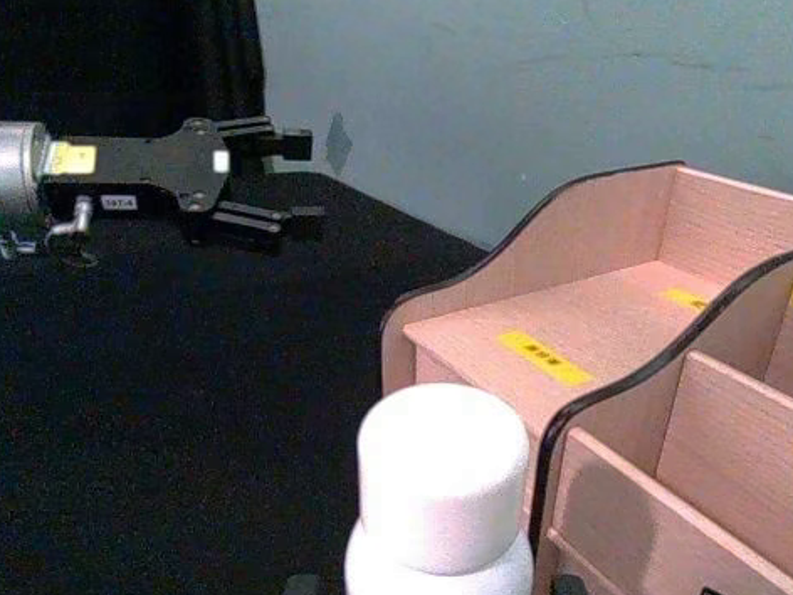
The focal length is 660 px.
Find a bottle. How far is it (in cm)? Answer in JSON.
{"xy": [439, 555], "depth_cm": 13.9}
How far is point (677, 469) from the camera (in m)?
0.265
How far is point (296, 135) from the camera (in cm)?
40.7
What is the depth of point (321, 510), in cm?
32.5
